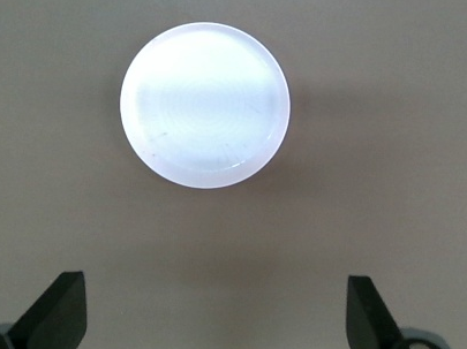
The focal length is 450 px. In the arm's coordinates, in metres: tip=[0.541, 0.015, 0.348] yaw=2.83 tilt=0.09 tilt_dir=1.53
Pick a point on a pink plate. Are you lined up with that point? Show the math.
Pink plate: at (205, 105)
Spot straight below the gripper: (229, 113)
Error right in the image ≈ -0.026 m
Error up in the image ≈ 0.010 m
Image right, in the arm's axes = (cos(yaw), sin(yaw)) = (cos(2.83), sin(2.83)) = (-0.952, 0.307)
Image up, in the arm's axes = (-sin(yaw), cos(yaw)) = (-0.307, -0.952)
Move = error right × image right + error up × image up = -0.026 × (-0.952, 0.307) + 0.010 × (-0.307, -0.952) = (0.022, -0.018) m
Target = tip + move = (0.541, 0.015) + (0.022, -0.018) = (0.563, -0.003) m
Length of the move = √(0.022² + (-0.018)²) = 0.028 m
Lined up (within 0.02 m)? 0.028 ≥ 0.02, so no
